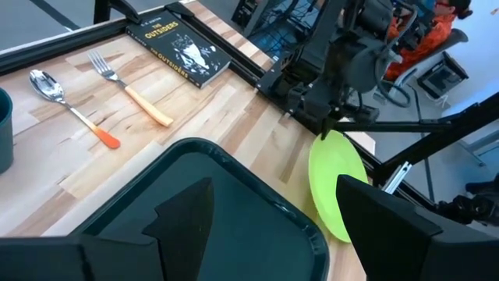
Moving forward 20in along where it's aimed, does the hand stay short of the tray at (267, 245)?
no
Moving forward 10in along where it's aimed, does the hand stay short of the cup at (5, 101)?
no
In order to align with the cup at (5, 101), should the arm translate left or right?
left
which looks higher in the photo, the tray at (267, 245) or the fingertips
the fingertips
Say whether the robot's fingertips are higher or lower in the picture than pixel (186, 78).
lower
